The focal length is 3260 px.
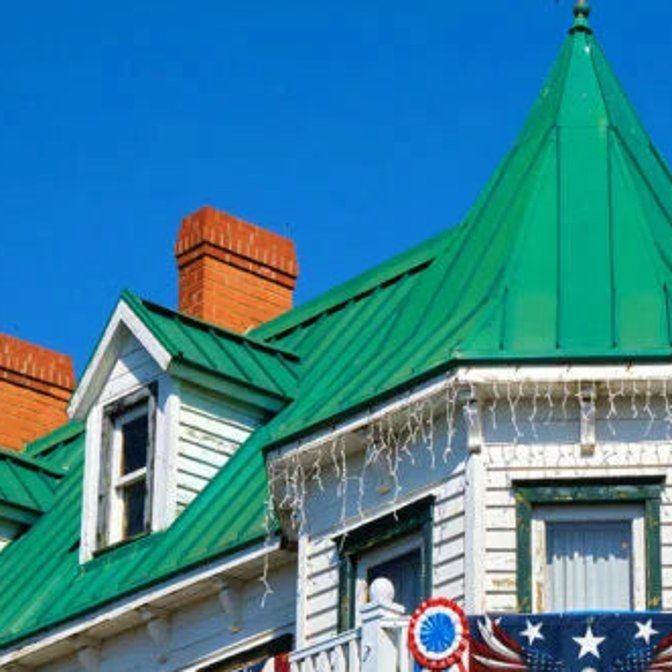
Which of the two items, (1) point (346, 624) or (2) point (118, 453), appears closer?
(1) point (346, 624)

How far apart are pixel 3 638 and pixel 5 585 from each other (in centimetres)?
190

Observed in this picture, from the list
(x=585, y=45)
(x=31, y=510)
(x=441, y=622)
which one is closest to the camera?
(x=441, y=622)

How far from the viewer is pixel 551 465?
2257 cm

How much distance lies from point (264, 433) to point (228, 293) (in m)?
5.33

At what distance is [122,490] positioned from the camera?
2827 centimetres

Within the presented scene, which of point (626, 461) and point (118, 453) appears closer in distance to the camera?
point (626, 461)

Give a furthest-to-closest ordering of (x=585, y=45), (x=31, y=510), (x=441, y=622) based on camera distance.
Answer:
(x=31, y=510)
(x=585, y=45)
(x=441, y=622)

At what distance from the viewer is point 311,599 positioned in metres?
23.9

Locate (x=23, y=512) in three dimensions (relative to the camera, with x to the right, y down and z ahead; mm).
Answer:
(-3026, 1709, 31471)

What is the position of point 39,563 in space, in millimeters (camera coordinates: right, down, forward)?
(-2728, 2092, 29916)

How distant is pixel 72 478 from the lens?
3203cm

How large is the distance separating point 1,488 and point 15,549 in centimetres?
68

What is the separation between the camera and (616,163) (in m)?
24.7

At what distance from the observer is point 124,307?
92.0ft

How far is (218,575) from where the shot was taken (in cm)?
2555

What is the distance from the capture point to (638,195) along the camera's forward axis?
24.5 m

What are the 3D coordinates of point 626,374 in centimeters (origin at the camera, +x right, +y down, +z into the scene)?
(201, 27, 2253)

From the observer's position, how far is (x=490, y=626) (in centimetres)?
2011

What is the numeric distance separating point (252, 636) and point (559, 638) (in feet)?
18.8

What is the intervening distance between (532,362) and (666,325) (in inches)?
40.5

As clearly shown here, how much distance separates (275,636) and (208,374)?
332cm
